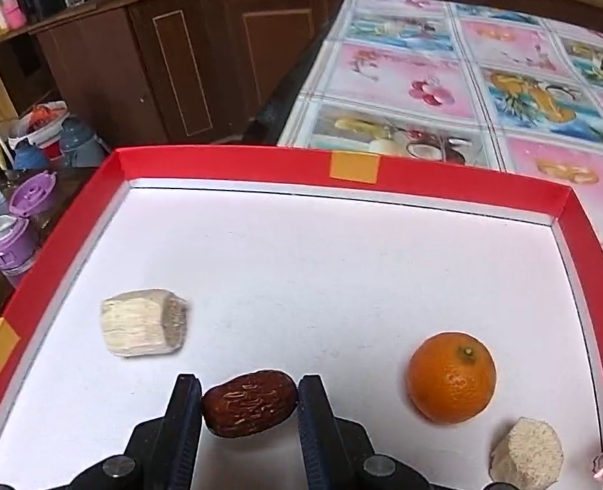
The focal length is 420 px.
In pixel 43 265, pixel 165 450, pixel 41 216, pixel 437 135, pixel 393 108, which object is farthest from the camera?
pixel 41 216

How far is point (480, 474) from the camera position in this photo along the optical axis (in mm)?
124

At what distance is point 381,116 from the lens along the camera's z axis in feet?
0.990

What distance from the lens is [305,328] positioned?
16.9 cm

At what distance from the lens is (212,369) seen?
6.11 inches

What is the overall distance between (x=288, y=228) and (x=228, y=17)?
1.294 m

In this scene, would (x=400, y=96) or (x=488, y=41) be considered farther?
(x=488, y=41)

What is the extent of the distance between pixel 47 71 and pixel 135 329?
2.073m

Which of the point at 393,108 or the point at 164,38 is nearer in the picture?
the point at 393,108

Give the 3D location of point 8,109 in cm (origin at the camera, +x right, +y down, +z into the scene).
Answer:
(-131.5, -66.3, 151.2)

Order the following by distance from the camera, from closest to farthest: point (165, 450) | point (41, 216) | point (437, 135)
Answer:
point (165, 450)
point (437, 135)
point (41, 216)

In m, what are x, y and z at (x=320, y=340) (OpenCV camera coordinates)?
(0.008, 0.038, 0.165)

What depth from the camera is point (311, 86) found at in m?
0.328

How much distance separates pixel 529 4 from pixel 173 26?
1141mm

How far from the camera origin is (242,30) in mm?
1271

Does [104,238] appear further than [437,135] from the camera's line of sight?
No

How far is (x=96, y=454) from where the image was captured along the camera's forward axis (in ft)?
0.421

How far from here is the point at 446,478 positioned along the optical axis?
4.89 inches

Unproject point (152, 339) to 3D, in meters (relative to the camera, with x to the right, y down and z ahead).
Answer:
(-0.055, 0.035, 0.146)

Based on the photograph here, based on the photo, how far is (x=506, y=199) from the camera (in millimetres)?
209

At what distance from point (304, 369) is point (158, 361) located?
59mm

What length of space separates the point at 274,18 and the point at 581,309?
4.301 ft

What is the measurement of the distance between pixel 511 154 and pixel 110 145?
1.575 metres
